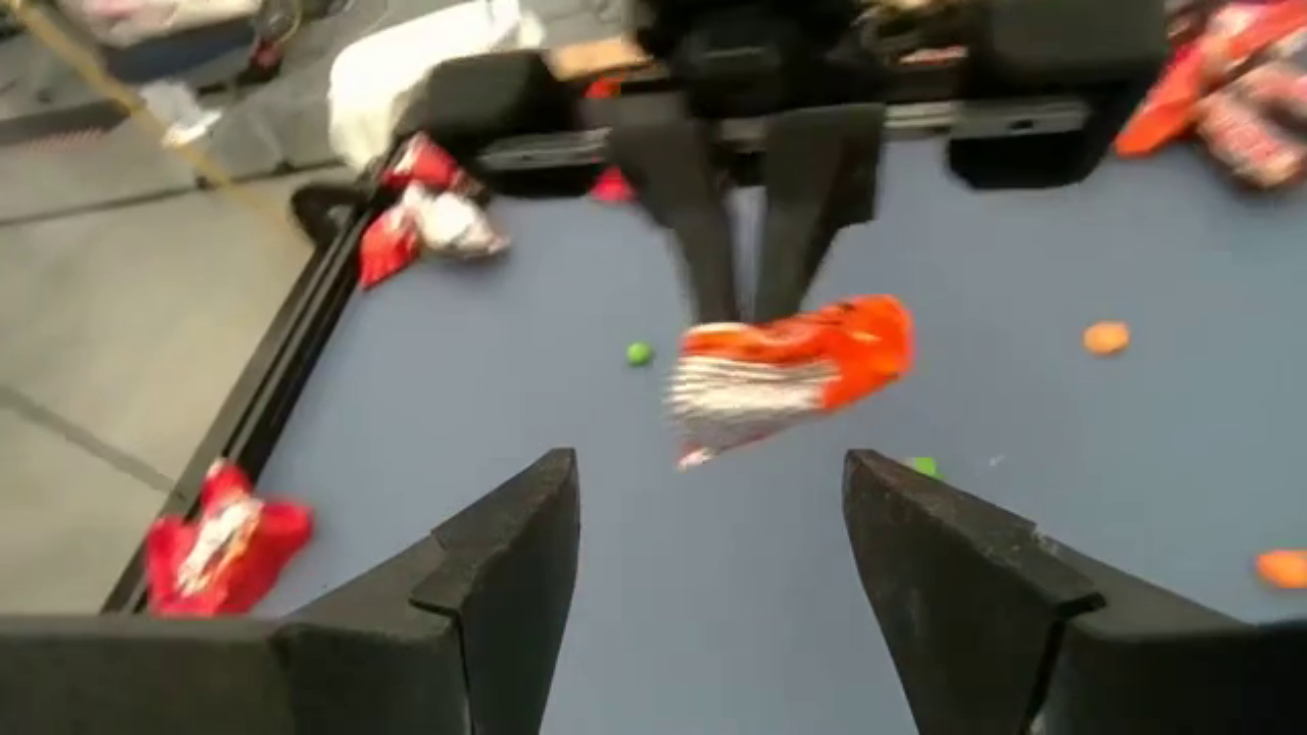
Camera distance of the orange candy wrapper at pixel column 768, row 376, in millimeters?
132
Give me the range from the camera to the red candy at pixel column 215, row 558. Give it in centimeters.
30.9
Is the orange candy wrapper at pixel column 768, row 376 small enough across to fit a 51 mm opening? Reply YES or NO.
YES
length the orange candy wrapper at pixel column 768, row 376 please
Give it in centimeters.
5.1
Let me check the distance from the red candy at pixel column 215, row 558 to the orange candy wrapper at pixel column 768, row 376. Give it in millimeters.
303
